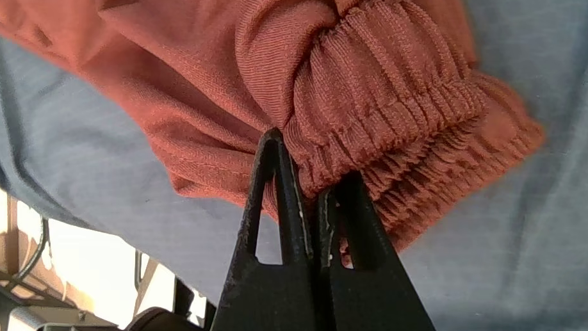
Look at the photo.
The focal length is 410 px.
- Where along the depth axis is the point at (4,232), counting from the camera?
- ~142.1 centimeters.
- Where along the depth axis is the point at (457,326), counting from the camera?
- ~19.3 centimeters.
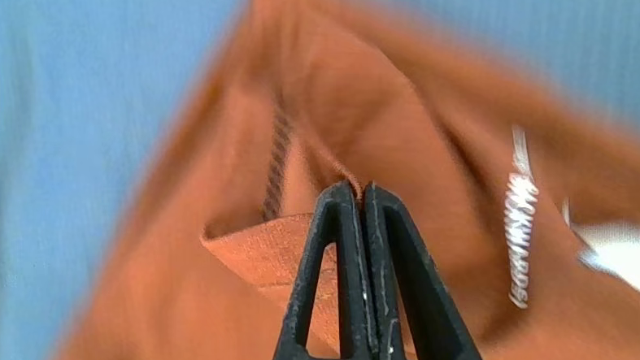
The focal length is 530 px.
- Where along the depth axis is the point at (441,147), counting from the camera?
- ~21.0 centimeters.
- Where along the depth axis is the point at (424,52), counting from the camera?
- ~21.8 centimeters.
